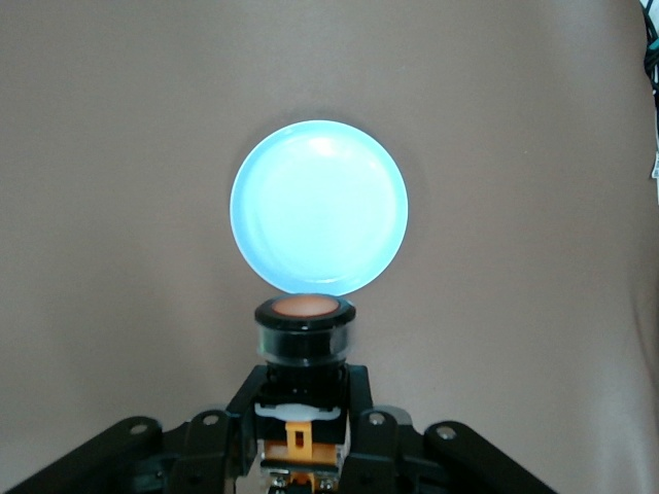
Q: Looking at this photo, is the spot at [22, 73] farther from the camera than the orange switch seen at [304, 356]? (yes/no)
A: Yes.
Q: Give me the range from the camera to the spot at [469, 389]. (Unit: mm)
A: 491 millimetres.
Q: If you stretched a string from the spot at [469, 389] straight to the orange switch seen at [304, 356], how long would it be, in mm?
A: 426 millimetres.
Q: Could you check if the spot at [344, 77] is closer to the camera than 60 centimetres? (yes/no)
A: Yes.
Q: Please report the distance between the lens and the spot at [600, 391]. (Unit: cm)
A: 50.5 centimetres.
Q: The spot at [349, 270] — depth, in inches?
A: 17.5 inches.
